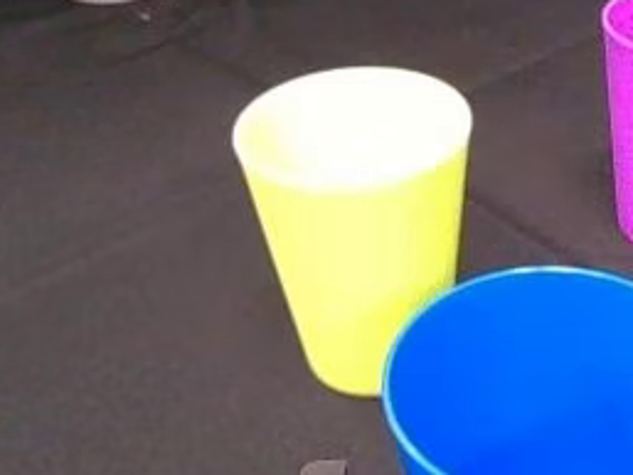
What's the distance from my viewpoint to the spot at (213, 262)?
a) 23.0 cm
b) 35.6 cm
b
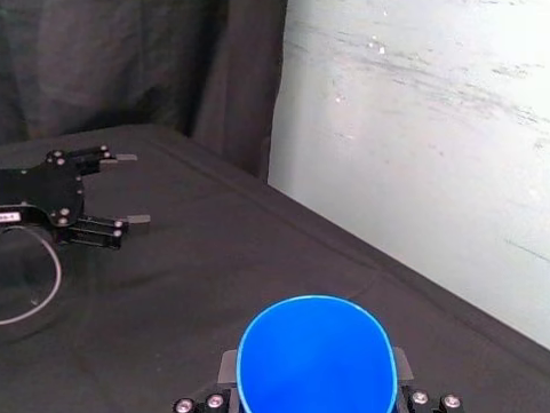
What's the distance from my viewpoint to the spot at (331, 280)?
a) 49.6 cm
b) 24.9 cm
a
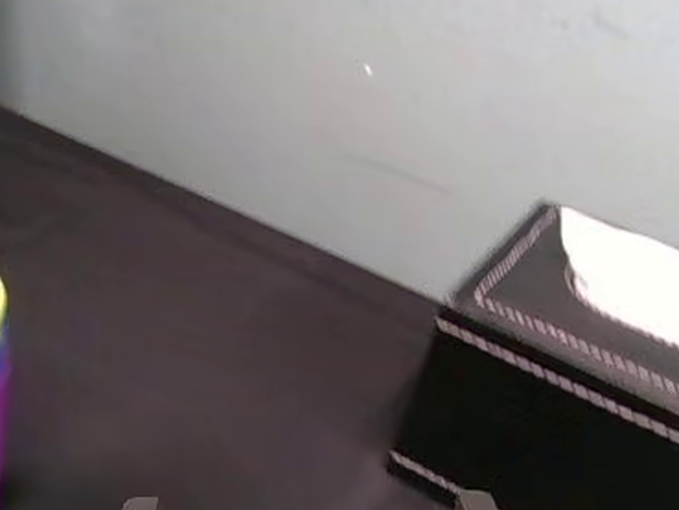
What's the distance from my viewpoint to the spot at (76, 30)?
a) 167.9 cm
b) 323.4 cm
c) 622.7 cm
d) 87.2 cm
d
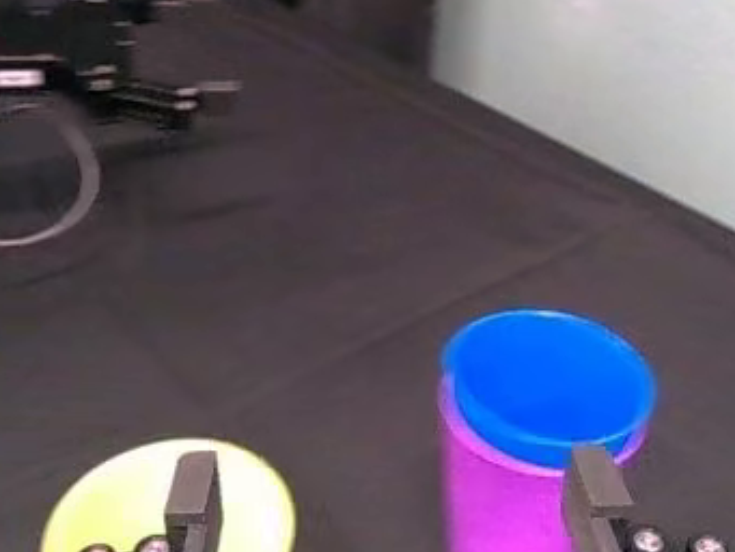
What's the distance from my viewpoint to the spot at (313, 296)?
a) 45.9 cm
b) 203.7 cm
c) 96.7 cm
a
